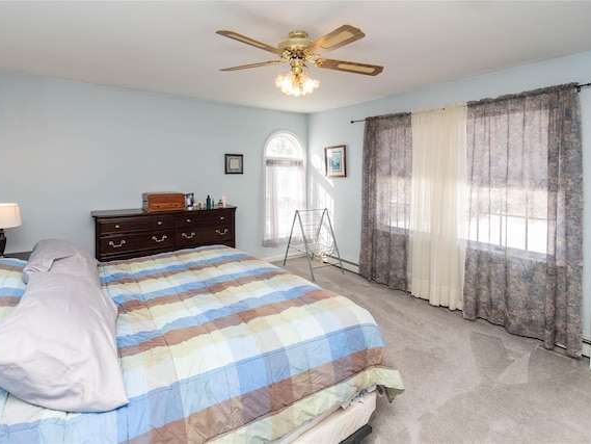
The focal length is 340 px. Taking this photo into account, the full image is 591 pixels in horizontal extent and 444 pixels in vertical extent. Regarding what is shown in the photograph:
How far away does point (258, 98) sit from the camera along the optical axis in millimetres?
4497

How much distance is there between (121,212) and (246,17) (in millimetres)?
2797

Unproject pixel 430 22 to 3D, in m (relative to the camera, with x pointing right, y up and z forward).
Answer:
(0.89, 1.31, 2.20)

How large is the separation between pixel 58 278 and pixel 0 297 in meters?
0.29

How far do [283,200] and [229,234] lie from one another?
4.30ft

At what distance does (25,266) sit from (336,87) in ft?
10.9

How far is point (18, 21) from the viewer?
2.29 m

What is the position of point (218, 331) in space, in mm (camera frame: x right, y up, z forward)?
(-362, -516, 1611)

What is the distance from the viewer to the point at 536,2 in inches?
76.4

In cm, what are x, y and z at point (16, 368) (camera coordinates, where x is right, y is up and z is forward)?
(-88, -46, 109)

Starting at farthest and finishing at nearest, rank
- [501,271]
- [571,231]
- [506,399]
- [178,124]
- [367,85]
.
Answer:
1. [178,124]
2. [367,85]
3. [501,271]
4. [571,231]
5. [506,399]

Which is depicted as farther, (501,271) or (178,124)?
(178,124)

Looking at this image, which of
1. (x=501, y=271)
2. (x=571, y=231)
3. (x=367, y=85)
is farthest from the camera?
(x=367, y=85)

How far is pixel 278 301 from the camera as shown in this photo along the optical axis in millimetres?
1981

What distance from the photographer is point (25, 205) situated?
12.2 ft

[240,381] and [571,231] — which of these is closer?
[240,381]

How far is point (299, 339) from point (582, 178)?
266 centimetres

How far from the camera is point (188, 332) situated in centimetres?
161

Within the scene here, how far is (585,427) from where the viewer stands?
6.34ft

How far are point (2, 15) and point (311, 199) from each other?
4.33 metres

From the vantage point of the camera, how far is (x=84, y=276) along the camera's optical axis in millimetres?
1976

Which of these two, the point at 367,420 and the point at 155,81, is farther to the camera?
the point at 155,81

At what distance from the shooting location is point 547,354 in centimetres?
274
